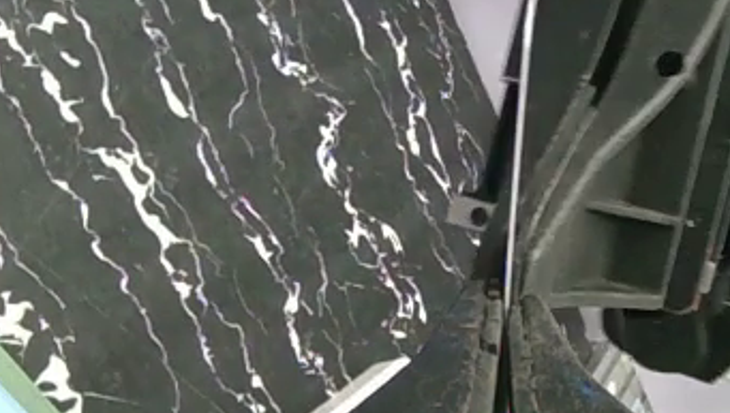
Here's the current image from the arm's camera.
Relative to the camera, the surface at (67,249) sits at a depth of 47.6 cm.
In camera coordinates, the surface at (686,52) has a depth of 22.3 cm.
Measured from the camera, the surface at (416,277) sits behind the surface at (238,90) by 9.5 cm.
From the lens, the surface at (701,157) is about 24.1 cm away.
As far as I can tell, the surface at (300,135) is 62.7 cm from the camera.
The depth of the surface at (99,157) is 50.3 cm.
Measured point to point, the surface at (686,52) and the surface at (238,90) are 40.2 cm apart.
